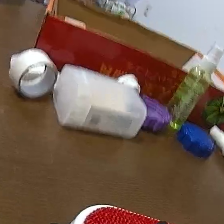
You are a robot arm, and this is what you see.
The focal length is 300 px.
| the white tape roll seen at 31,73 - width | 46 mm |
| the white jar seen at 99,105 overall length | 100 mm |
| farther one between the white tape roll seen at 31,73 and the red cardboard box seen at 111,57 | the red cardboard box |
